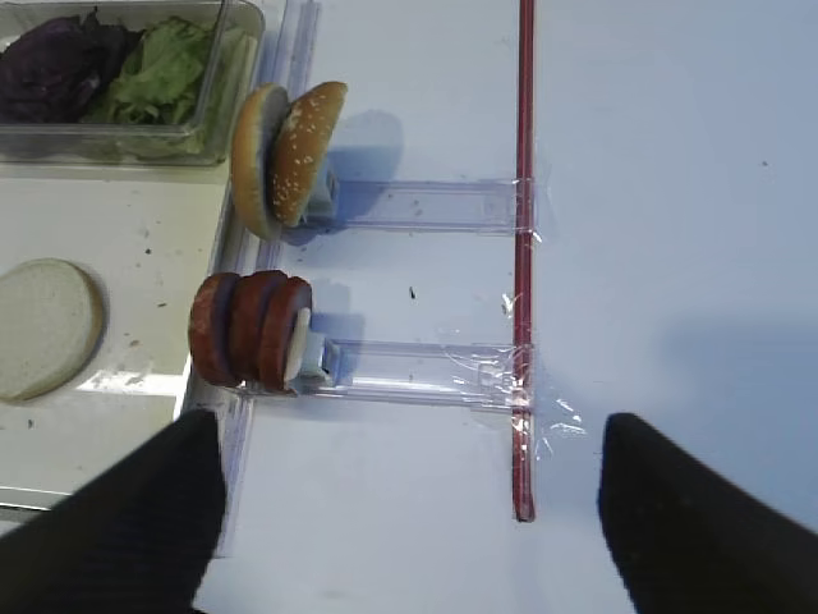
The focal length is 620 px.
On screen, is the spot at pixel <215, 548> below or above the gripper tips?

below

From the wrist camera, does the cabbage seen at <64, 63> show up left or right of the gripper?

left

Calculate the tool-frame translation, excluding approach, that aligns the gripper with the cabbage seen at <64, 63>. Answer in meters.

left 0.233 m and up 0.058 m

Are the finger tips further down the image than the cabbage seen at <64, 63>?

yes

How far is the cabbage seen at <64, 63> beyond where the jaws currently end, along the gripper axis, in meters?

0.355 m

